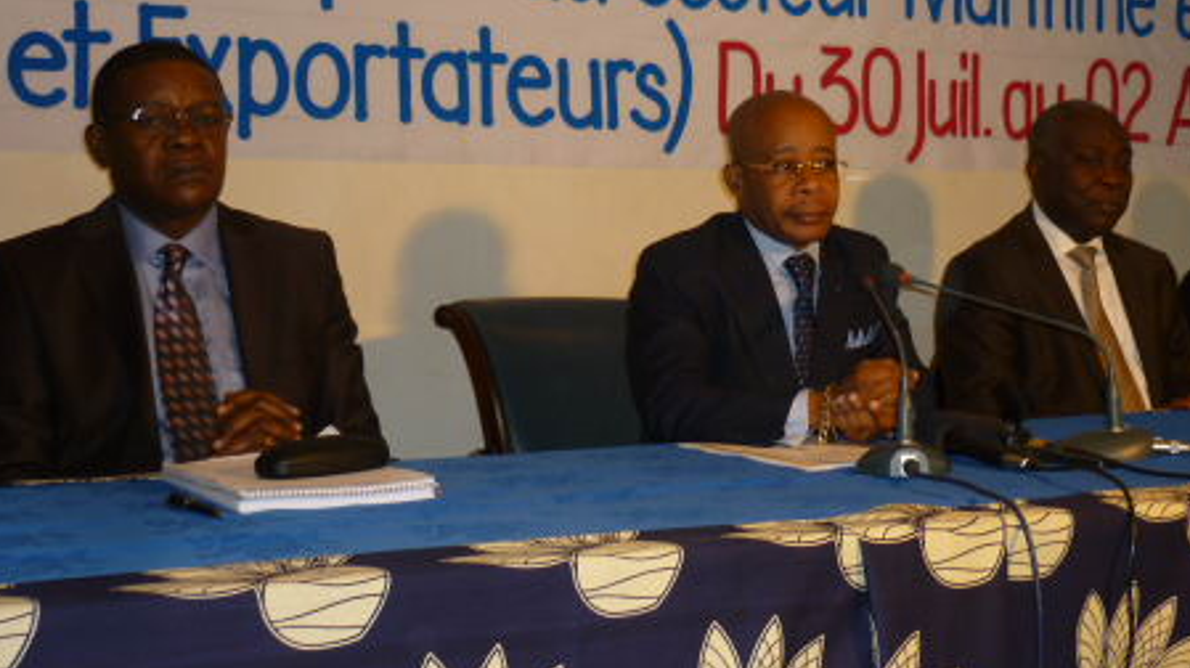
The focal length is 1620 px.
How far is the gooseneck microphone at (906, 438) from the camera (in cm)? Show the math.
Opposite edges: (874, 280), (865, 474)
True size parallel to the image plane ~ 27.0 cm
Apparent size = sqrt((874 - 865)**2 + (474 - 280)**2) = 194 px
Depth = focal length * true size / apparent size = 1620 * 27.0 / 194 = 225.5 cm
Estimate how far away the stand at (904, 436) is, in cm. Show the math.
Opposite edges: (875, 283), (865, 473)
True size parallel to the image plane ~ 26.4 cm
Apparent size = sqrt((875 - 865)**2 + (473 - 283)**2) = 190 px
Depth = focal length * true size / apparent size = 1620 * 26.4 / 190 = 225.1 cm
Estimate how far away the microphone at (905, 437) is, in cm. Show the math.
Opposite edges: (875, 283), (865, 473)
True size parallel to the image plane ~ 26.4 cm
Apparent size = sqrt((875 - 865)**2 + (473 - 283)**2) = 190 px
Depth = focal length * true size / apparent size = 1620 * 26.4 / 190 = 225.1 cm
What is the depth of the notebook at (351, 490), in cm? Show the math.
Opposite edges: (166, 485), (439, 485)
True size parallel to the image plane ~ 33.0 cm
Apparent size = 439 - 166 = 273 px
Depth = focal length * true size / apparent size = 1620 * 33.0 / 273 = 195.8 cm
